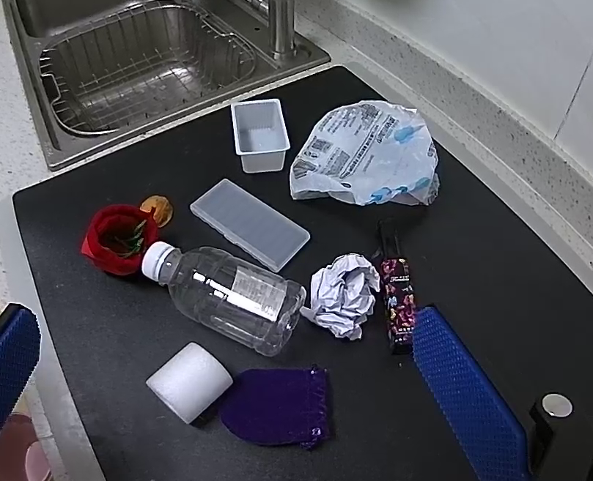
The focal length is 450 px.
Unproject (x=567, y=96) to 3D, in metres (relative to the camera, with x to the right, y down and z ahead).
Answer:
(0.282, -0.133, 0.381)

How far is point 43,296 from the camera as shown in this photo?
0.36 m

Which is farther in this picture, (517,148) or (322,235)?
(517,148)

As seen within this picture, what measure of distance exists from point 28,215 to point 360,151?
348mm

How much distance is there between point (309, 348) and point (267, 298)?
0.06m

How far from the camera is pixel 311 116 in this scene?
0.52 m

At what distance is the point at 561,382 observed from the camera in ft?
1.11

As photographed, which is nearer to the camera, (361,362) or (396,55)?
(361,362)

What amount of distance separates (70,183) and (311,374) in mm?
320

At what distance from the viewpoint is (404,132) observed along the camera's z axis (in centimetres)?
42.8

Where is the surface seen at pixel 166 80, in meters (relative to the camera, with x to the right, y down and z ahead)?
(-0.241, -0.298, 0.781)

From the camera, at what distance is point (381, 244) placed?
0.41m

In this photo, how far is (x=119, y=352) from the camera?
34.0 centimetres

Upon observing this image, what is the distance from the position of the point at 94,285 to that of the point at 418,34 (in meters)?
0.47

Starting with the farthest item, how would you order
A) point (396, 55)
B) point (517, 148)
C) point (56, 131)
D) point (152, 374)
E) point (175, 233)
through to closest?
1. point (396, 55)
2. point (56, 131)
3. point (517, 148)
4. point (175, 233)
5. point (152, 374)

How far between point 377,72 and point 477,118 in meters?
0.16

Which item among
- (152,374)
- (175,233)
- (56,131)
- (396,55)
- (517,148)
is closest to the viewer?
(152,374)

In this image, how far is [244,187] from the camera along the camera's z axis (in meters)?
0.45

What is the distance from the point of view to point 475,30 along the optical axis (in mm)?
437

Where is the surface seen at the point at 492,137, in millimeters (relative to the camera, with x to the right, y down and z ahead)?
(232, -112, 482)

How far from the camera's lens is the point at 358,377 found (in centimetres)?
34.3

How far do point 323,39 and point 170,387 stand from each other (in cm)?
53.3
